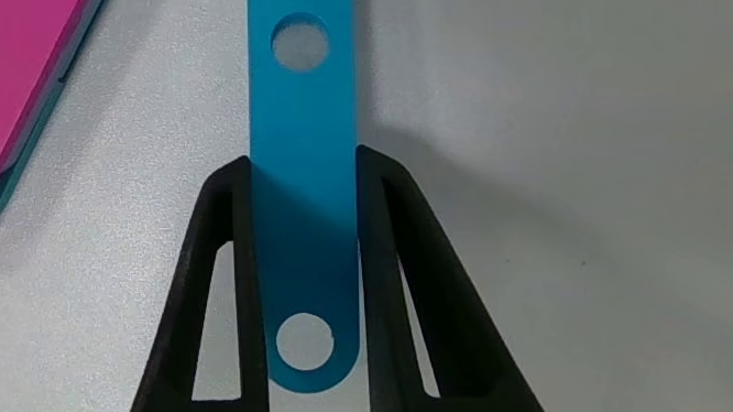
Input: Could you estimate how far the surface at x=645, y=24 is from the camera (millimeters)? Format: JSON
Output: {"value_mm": 137}
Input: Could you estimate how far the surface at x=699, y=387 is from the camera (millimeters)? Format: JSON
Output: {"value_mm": 143}
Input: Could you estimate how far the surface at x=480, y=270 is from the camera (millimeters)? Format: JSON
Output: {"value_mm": 140}
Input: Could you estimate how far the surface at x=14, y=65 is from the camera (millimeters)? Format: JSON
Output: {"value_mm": 123}
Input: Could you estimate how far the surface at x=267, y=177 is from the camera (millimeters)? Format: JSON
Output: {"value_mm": 123}
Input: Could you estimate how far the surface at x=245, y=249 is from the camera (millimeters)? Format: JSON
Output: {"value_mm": 109}
